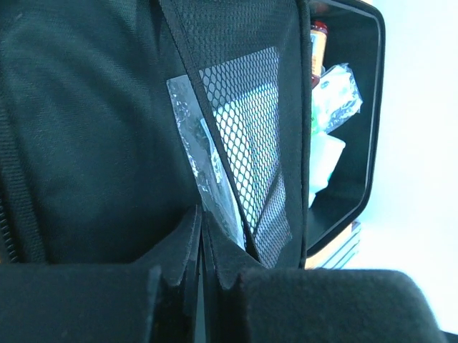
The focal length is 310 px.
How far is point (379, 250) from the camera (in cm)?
71.3
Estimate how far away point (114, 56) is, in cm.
11.8
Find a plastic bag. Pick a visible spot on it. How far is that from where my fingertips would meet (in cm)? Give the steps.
Where the fingertips would meet: pixel (199, 213), depth: about 14.9 cm
Plastic bag: pixel (335, 96), depth: about 39.7 cm
Ahead = object depth - fingertip depth = 39.7 - 14.9 = 24.8 cm
Right of the fingertips: about 17.4 cm
Down from the fingertips: about -12.0 cm
Distance = sqrt(ahead^2 + right^2 + down^2) = sqrt(24.8^2 + 17.4^2 + (-12.0)^2) = 32.6 cm
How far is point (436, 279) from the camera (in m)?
0.642
